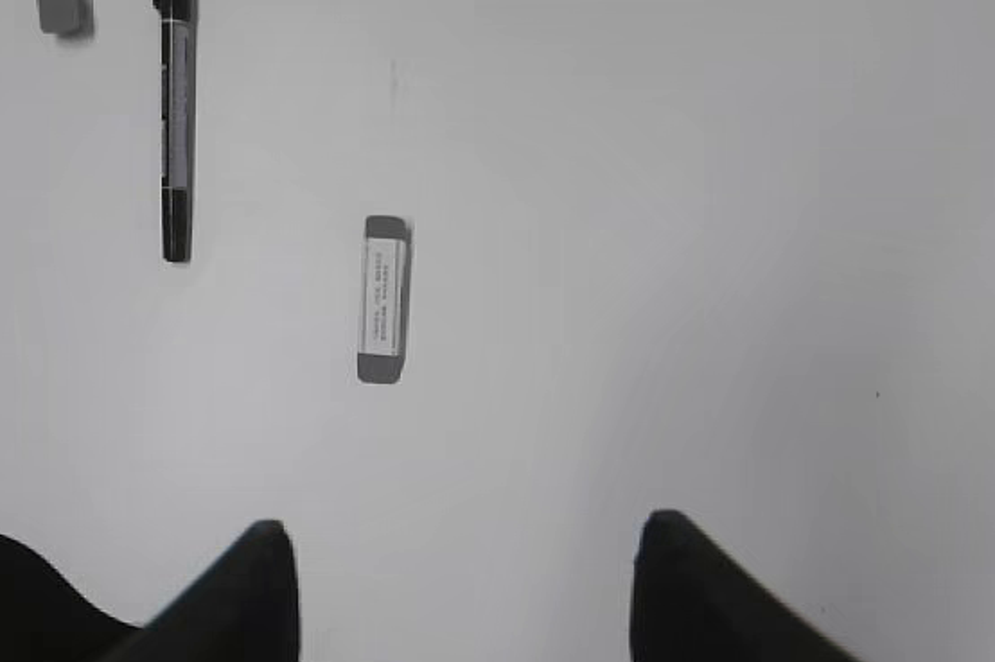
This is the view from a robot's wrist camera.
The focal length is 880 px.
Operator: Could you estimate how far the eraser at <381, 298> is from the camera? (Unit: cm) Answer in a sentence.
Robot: Relative to the camera, the eraser at <381, 298> sits at a depth of 34.0 centimetres.
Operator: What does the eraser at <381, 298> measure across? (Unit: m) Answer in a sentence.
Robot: The real width of the eraser at <381, 298> is roughly 0.018 metres.
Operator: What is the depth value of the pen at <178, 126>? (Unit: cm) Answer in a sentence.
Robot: The camera sees the pen at <178, 126> at a depth of 33.9 centimetres.
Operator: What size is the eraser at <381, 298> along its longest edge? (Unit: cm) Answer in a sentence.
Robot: Along its longest axis, the eraser at <381, 298> measures 6.6 centimetres.
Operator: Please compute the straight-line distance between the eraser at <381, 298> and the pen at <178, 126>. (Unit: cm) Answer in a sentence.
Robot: The Euclidean distance from the eraser at <381, 298> to the pen at <178, 126> measures 10.1 centimetres.
